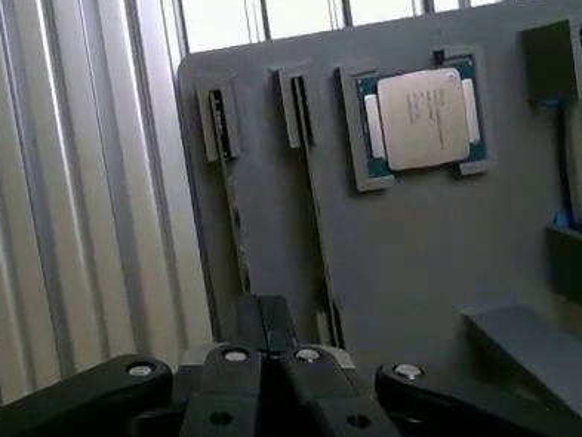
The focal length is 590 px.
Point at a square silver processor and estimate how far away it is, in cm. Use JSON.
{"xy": [424, 108], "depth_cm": 26.0}
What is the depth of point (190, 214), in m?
0.285
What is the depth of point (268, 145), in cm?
27.7
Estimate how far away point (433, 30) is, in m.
0.272
